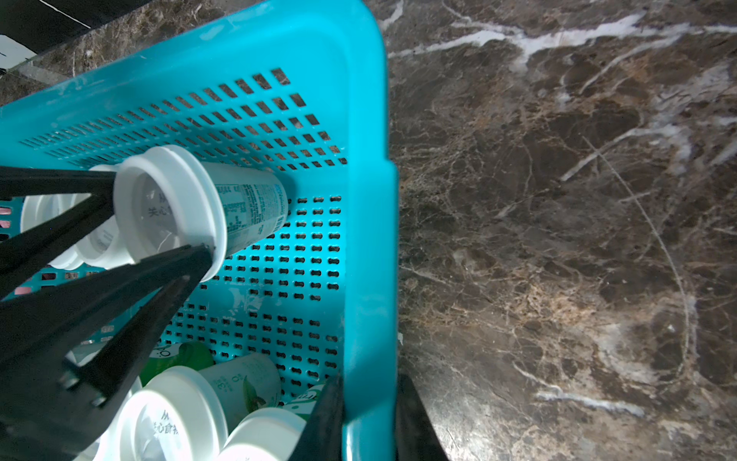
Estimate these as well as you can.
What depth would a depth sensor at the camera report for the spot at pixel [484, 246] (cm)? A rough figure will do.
17 centimeters
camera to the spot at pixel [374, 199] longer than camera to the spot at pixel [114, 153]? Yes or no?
no
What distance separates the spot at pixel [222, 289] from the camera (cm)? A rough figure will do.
23 centimeters
